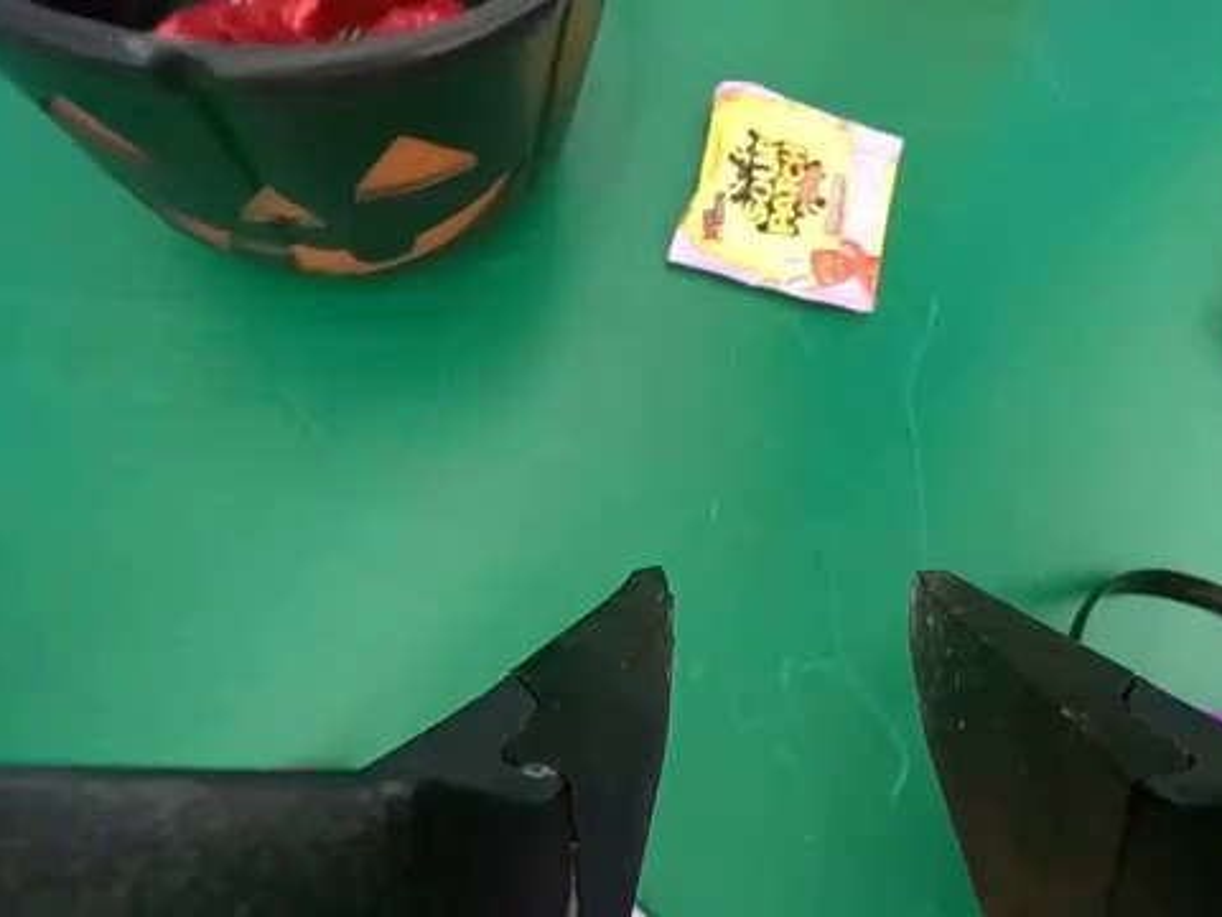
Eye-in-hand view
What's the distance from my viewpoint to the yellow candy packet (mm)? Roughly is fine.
approx. 317 mm
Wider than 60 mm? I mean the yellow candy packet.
yes
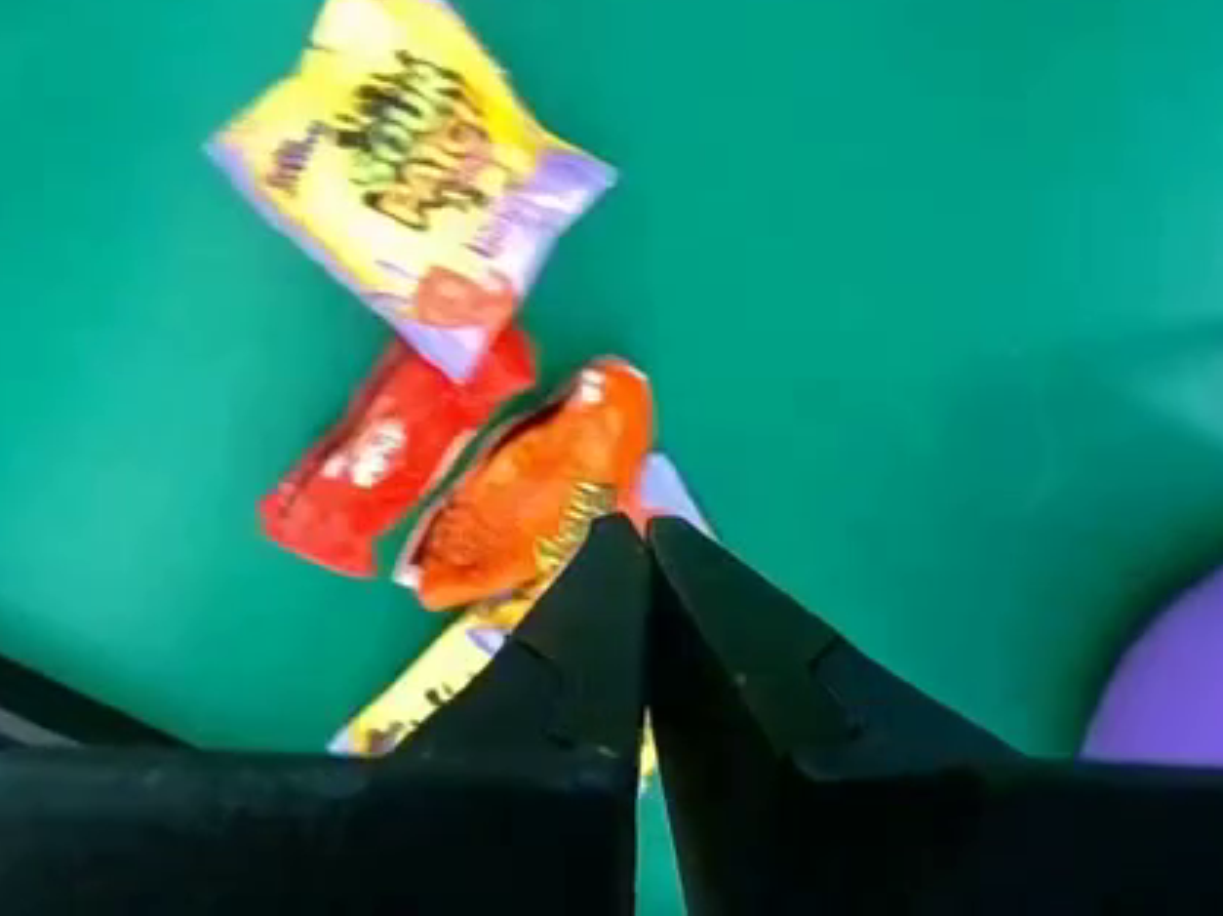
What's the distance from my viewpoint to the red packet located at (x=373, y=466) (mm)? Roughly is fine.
approx. 242 mm
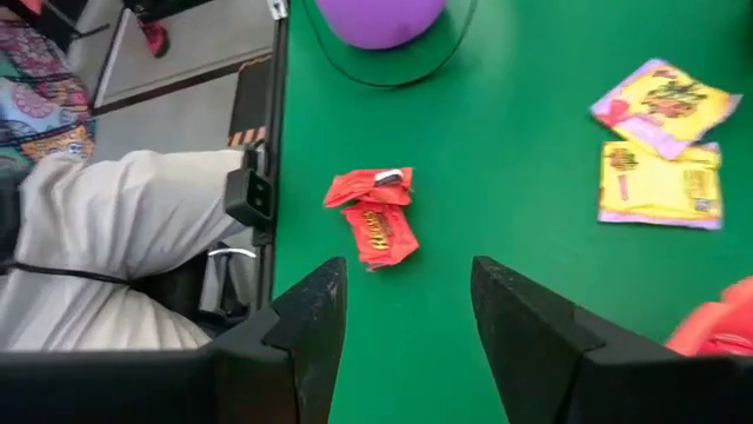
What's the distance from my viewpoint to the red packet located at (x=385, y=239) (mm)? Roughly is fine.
approx. 335 mm
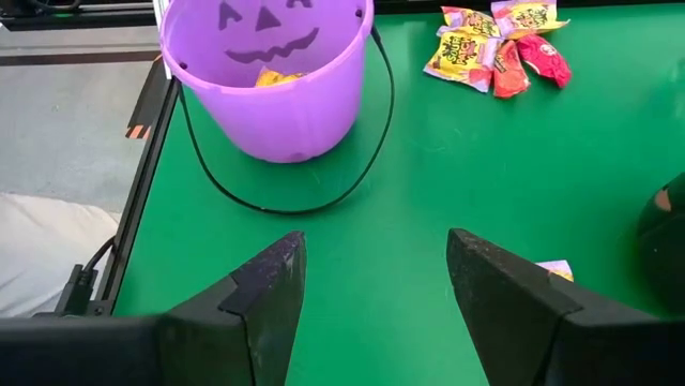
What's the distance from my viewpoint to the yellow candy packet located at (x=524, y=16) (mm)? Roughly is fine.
approx. 436 mm
